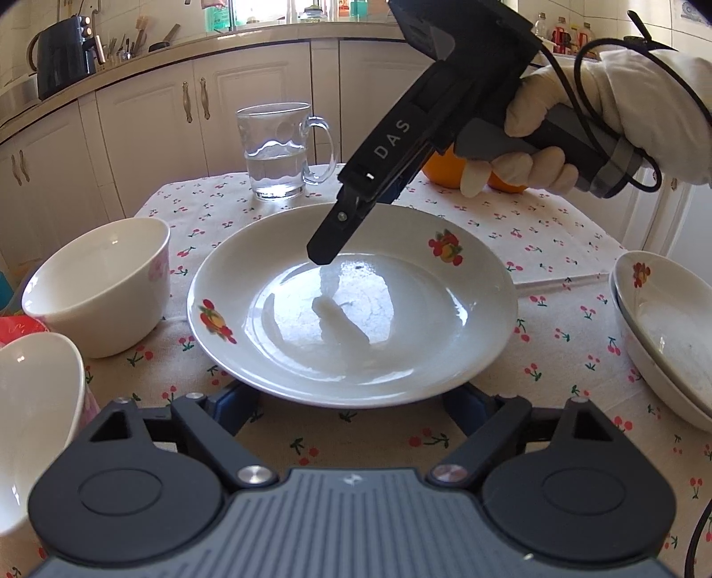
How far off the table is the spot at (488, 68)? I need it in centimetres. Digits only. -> 14.3
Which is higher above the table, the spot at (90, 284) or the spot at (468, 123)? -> spot at (468, 123)
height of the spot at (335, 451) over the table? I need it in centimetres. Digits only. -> 0.0
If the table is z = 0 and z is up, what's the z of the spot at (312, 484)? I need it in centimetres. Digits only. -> 7.4
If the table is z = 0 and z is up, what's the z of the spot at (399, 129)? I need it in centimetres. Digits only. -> 10.9
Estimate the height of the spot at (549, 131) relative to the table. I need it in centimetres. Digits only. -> 11.5
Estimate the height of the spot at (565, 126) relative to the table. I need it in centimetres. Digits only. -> 12.1
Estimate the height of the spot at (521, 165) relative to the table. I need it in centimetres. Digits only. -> 9.2
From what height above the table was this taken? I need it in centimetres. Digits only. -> 13.6
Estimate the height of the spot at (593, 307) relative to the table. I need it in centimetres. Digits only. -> 0.0
